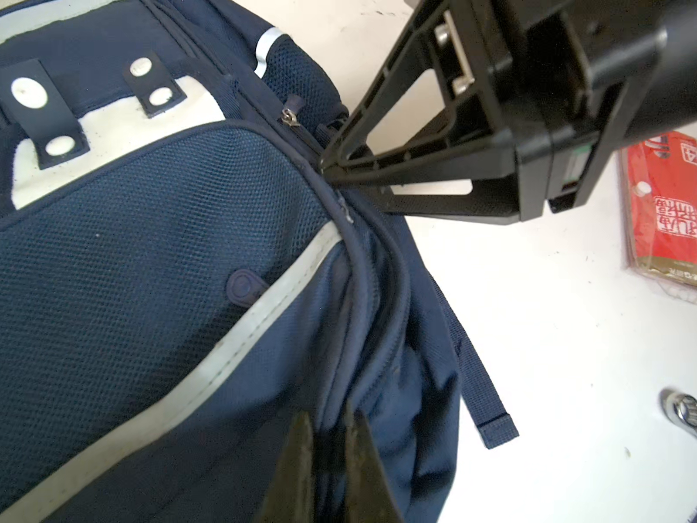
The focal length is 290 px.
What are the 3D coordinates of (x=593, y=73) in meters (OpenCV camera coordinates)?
(0.067, -0.048, 0.084)

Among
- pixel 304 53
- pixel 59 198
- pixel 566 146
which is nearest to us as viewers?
pixel 566 146

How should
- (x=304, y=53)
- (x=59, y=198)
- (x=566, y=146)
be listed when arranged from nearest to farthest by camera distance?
(x=566, y=146) → (x=59, y=198) → (x=304, y=53)

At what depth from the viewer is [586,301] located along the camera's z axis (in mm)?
254

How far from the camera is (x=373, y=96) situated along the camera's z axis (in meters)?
0.136

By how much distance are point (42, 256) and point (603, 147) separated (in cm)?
21.7

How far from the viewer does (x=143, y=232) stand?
0.404ft

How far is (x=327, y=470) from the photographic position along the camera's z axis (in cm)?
8.2

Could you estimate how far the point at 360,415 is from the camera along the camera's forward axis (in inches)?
3.54

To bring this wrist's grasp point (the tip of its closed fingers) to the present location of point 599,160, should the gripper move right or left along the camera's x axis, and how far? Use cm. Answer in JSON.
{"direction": "right", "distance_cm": 9.6}

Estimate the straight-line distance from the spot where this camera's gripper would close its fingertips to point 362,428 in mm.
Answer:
16

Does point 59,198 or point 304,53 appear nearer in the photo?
point 59,198

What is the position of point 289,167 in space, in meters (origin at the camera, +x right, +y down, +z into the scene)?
(-0.028, -0.041, 0.136)

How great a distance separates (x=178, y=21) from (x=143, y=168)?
0.440ft

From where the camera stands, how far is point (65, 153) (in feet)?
0.471

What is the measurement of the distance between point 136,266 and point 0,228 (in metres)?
0.056

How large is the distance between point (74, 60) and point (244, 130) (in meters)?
0.137

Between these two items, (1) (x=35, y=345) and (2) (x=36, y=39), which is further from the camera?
(2) (x=36, y=39)

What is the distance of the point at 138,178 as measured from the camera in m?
0.129

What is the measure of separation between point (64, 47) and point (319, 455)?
0.878 ft

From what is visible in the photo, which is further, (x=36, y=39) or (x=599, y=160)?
(x=36, y=39)

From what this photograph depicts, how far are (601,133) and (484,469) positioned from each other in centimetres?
20.2

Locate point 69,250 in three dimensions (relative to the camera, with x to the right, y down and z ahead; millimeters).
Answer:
(-119, -4, 117)

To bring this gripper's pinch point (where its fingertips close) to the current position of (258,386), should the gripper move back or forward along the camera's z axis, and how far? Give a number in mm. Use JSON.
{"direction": "forward", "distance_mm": 20}

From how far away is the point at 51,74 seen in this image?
6.53 inches

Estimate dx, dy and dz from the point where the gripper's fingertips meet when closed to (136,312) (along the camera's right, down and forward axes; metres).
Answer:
(-0.081, -0.031, 0.018)

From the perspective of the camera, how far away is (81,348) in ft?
0.356
